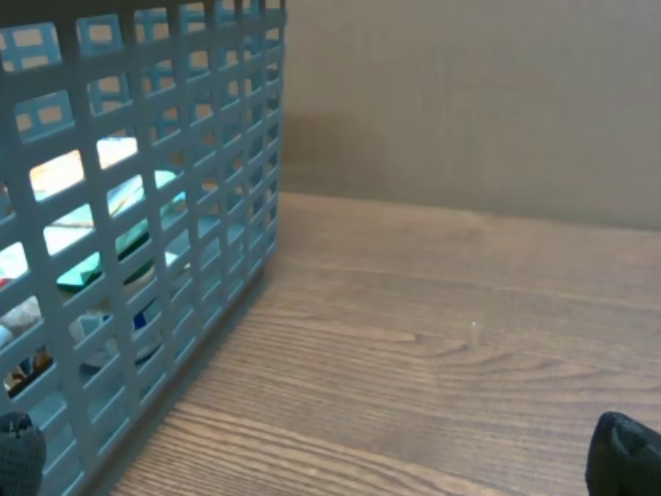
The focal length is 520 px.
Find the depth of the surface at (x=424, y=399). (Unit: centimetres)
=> 34.9 cm
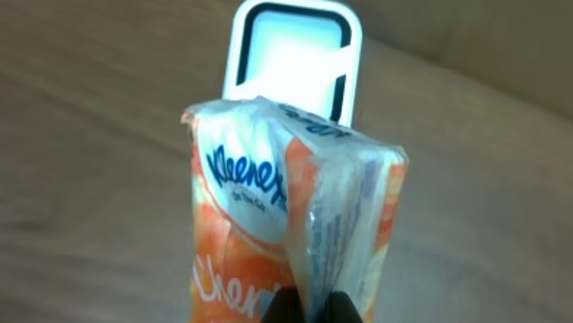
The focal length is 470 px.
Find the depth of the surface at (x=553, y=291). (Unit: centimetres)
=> 34.2 cm
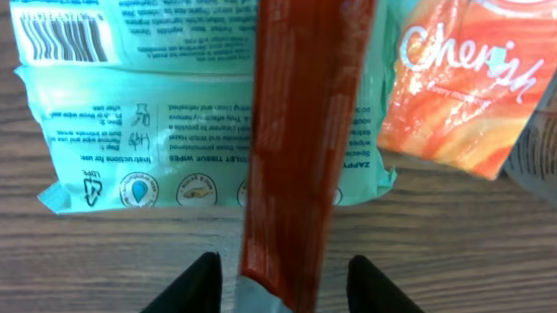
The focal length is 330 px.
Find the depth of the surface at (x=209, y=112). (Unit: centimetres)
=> 9.7 cm
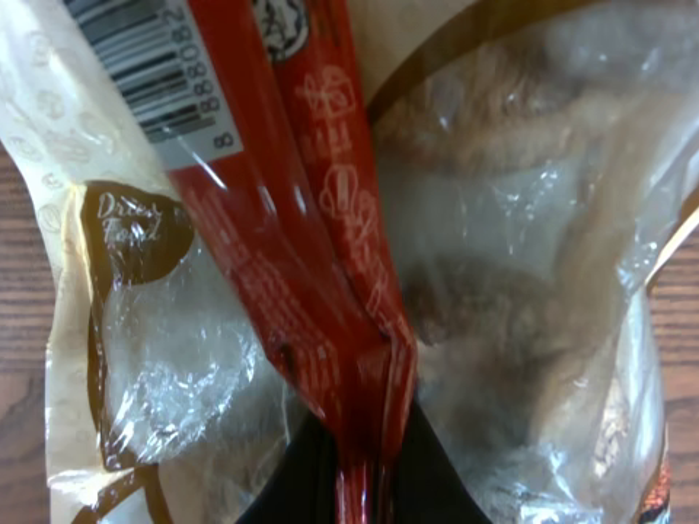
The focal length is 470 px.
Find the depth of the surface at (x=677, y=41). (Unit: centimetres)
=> 7.0 cm
